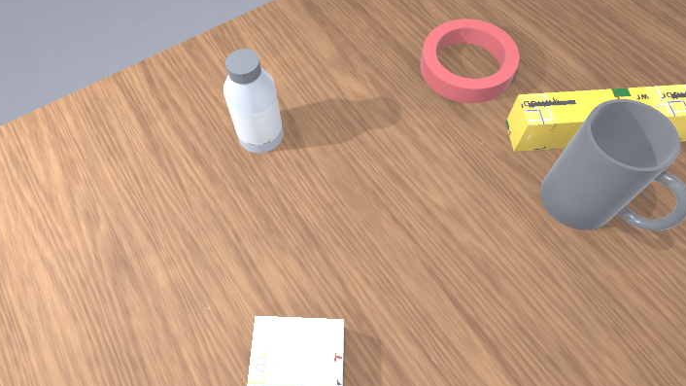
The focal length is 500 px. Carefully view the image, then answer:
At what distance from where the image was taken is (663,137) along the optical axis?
41.2 centimetres

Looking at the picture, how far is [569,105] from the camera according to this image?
488mm

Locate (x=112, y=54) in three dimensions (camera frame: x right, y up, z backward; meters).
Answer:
(-0.774, 0.462, -1.616)

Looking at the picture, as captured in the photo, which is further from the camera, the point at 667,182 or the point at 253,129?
the point at 253,129

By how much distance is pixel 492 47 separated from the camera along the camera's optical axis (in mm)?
577

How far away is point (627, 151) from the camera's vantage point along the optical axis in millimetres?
454

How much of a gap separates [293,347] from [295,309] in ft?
0.15

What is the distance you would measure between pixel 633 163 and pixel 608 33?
0.22 meters

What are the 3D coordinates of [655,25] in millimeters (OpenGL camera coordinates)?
(369, 198, -602)

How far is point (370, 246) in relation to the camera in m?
0.47

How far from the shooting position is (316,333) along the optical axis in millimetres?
405

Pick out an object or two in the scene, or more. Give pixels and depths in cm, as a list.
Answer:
- mug [608,182]: 40.5 cm
- bottle [253,102]: 44.9 cm
- box [570,109]: 48.6 cm

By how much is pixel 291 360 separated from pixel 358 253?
11.8 cm

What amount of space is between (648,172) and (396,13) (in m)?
0.35

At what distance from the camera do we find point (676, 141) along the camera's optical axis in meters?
0.40

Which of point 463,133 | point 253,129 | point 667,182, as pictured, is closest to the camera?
point 667,182

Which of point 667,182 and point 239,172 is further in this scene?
point 239,172

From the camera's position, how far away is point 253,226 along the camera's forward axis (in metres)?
0.48
